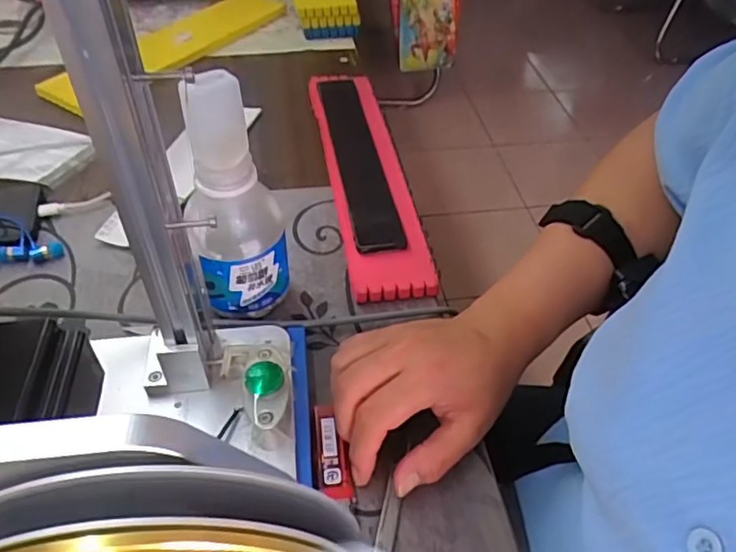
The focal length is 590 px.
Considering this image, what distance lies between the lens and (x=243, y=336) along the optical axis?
40.8cm

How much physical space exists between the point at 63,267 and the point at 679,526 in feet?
1.508

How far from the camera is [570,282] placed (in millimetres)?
406

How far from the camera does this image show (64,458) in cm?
14.2

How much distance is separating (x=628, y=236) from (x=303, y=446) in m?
0.266

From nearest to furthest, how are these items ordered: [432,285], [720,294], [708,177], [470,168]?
1. [720,294]
2. [708,177]
3. [432,285]
4. [470,168]

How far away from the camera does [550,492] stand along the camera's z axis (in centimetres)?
38.9

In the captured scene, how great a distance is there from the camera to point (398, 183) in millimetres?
555

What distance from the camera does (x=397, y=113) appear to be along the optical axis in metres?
1.703

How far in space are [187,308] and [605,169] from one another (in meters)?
0.318

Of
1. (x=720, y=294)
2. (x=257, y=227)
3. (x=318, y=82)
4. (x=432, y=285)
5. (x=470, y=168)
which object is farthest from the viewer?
(x=470, y=168)

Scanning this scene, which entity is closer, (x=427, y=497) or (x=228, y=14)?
(x=427, y=497)

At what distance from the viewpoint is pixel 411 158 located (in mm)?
1517

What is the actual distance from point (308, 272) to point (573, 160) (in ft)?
4.858

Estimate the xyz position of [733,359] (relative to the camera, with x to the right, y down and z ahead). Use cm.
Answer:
(14.4, 3.3, 23.2)

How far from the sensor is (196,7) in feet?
2.682

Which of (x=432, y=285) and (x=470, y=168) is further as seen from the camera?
(x=470, y=168)

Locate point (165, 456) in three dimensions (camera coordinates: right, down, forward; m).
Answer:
(-0.051, 0.045, 0.147)

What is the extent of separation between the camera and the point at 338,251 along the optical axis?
499mm

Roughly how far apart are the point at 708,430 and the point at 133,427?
0.207 m

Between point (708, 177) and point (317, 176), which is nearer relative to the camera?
point (708, 177)

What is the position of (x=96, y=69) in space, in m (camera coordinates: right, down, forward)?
(-0.109, -0.083, 0.237)

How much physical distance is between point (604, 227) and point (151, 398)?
1.082ft
